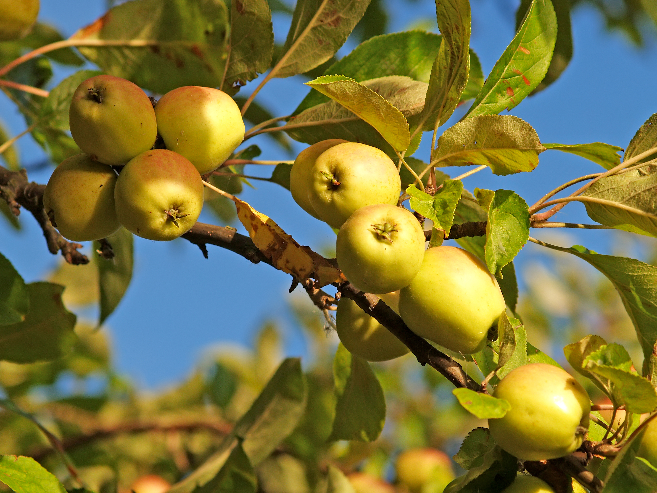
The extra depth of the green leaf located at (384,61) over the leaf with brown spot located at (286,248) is 88mm.
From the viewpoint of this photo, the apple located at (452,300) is 438mm away.
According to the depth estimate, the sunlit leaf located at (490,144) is 461mm from the camera.
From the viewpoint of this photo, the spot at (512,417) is 415mm away.
